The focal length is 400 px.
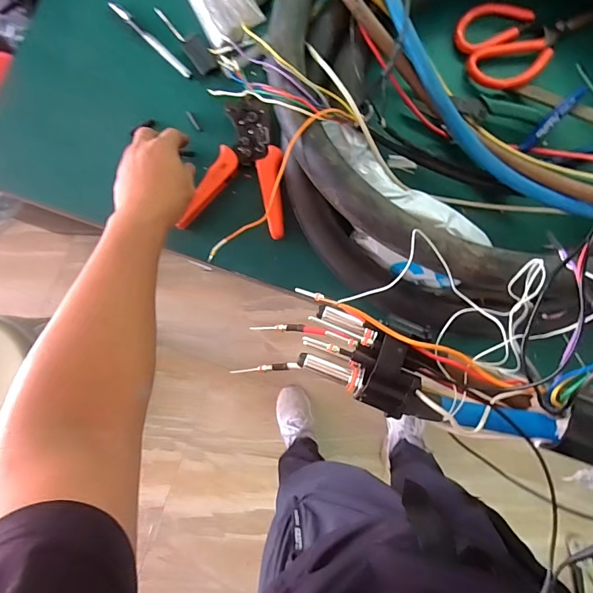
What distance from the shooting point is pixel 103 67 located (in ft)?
1.652

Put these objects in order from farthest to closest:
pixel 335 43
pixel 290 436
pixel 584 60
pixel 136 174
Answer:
pixel 290 436
pixel 584 60
pixel 335 43
pixel 136 174

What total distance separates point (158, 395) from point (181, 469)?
0.253 m

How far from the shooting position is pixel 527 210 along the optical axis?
0.476 metres

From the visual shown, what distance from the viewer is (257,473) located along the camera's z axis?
1.323 m

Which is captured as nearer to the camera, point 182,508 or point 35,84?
point 35,84

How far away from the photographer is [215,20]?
0.513m

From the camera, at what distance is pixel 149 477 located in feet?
4.277

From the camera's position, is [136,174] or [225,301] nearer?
[136,174]

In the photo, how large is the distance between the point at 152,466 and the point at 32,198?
105.9cm

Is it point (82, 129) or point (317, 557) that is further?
point (82, 129)

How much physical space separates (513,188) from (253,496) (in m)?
1.210

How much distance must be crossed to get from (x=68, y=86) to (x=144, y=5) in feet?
0.525

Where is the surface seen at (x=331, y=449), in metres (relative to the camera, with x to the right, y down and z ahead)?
(0.108, 0.468, 1.231)

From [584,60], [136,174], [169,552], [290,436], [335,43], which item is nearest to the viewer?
[136,174]

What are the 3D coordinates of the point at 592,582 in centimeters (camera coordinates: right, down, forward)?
(90.2, 87.4, 122.8)

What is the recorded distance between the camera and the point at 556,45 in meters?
0.519

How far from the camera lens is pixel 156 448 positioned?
132.0 centimetres

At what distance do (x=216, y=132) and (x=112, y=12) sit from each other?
8.47 inches

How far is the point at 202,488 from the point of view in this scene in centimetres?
131.4

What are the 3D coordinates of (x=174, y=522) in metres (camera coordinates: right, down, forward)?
(-0.408, 0.754, 1.341)

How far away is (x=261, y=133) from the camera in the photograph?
1.604ft

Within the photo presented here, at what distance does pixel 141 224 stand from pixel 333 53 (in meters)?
0.295
